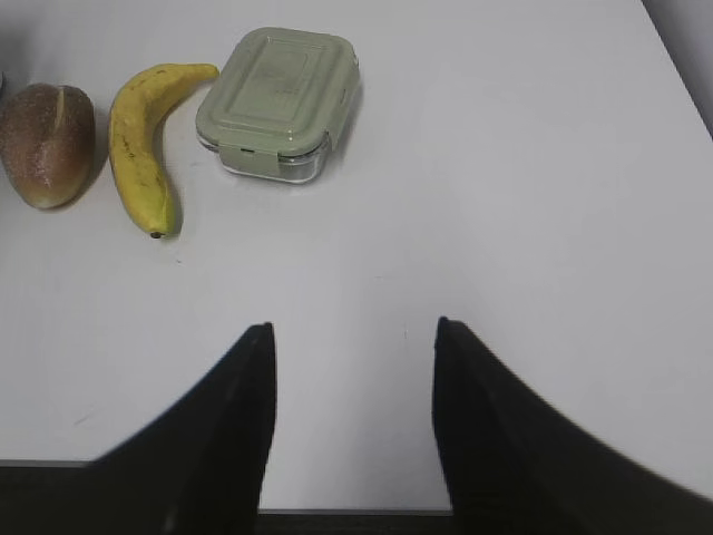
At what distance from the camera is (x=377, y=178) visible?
46.0 centimetres

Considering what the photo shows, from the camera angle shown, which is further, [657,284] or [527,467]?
[657,284]

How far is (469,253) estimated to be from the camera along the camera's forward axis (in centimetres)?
41.7

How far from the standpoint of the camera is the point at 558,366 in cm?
36.4

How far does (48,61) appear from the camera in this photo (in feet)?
1.78

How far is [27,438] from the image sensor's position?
1.105ft

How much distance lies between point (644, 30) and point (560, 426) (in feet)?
2.05

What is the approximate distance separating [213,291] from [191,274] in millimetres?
23

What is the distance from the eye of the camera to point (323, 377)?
36.0 centimetres

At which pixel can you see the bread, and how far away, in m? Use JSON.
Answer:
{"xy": [45, 144], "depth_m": 0.408}

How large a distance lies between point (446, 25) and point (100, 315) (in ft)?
1.46

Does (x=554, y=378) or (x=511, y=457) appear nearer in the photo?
(x=511, y=457)

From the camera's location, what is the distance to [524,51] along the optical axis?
1.835ft

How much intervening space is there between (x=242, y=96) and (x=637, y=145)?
34.0 cm

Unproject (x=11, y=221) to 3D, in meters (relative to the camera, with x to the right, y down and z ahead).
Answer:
(-0.273, -0.020, 0.433)

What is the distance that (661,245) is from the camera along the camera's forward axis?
16.56 inches

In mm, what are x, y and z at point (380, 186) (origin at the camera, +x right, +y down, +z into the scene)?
(18, -50, 455)

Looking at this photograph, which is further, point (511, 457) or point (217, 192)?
point (217, 192)
